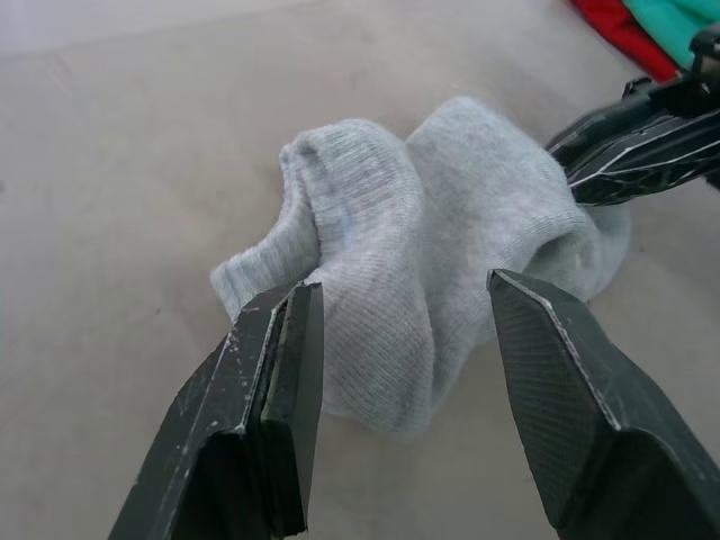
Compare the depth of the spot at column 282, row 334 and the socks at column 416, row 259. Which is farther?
The socks at column 416, row 259
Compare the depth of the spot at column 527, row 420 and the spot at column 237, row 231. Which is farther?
The spot at column 237, row 231
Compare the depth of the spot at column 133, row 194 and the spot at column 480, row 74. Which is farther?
The spot at column 480, row 74
